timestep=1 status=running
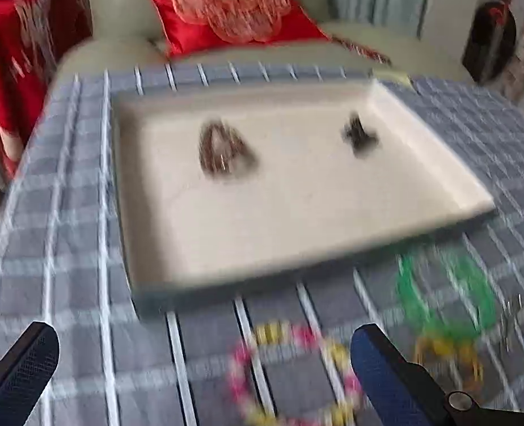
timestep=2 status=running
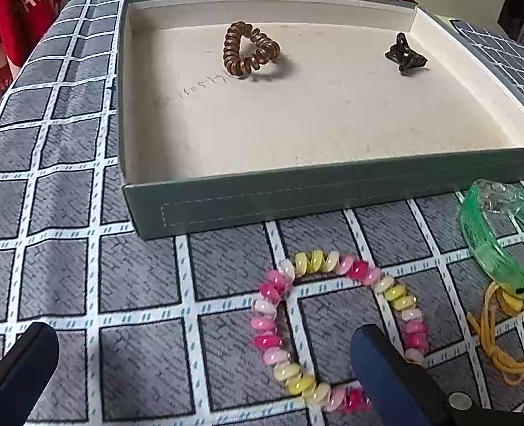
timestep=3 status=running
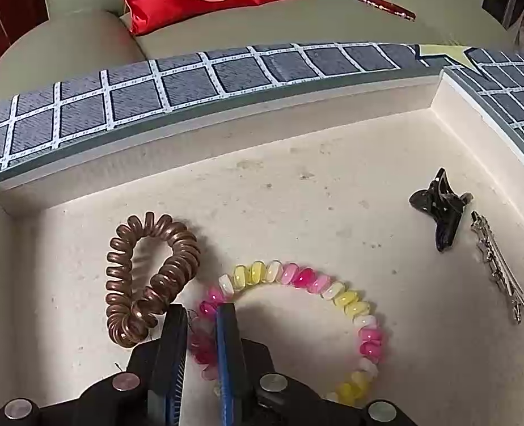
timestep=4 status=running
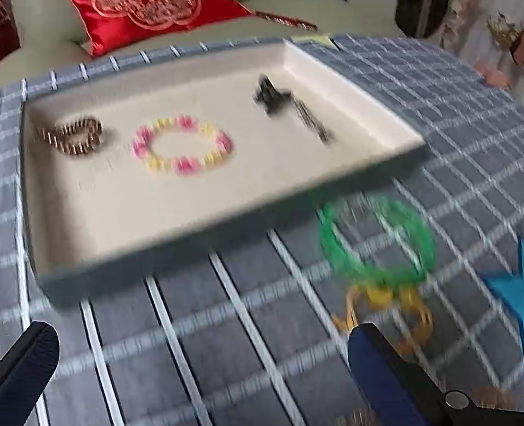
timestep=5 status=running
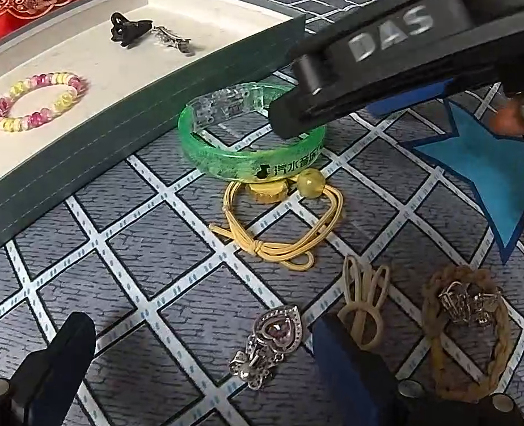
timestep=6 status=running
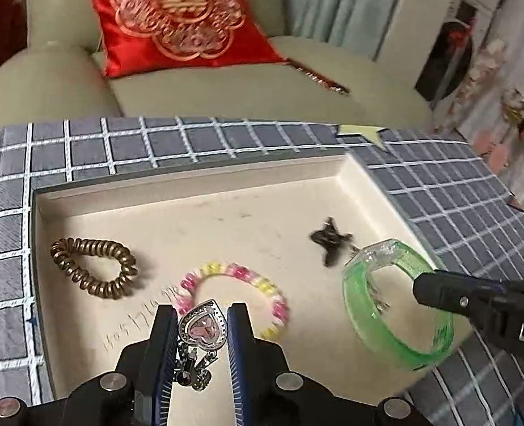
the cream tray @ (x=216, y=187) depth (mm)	292
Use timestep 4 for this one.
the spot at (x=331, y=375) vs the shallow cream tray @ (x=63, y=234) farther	shallow cream tray @ (x=63, y=234)
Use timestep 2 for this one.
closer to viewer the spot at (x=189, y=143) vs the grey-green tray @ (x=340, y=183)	grey-green tray @ (x=340, y=183)
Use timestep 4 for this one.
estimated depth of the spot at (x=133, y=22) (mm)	675
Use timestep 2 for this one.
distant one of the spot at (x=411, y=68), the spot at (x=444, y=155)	spot at (x=411, y=68)
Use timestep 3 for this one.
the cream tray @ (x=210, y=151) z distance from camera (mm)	181
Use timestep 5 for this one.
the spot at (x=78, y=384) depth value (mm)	84
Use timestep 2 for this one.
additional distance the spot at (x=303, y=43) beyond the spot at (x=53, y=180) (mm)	102
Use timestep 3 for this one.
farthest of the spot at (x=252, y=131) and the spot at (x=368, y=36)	spot at (x=368, y=36)
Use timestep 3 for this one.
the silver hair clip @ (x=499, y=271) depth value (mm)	145
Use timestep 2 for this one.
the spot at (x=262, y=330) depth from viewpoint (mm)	125
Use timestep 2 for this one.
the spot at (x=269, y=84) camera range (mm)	215
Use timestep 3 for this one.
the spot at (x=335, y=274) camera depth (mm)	147
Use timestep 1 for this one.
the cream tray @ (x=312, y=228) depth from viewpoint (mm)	244
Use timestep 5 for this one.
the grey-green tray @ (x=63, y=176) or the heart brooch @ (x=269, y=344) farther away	grey-green tray
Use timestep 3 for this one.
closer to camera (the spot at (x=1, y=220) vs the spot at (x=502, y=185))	spot at (x=1, y=220)
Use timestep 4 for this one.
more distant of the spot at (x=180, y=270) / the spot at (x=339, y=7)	spot at (x=339, y=7)
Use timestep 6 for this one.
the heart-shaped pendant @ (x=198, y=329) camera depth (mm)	118
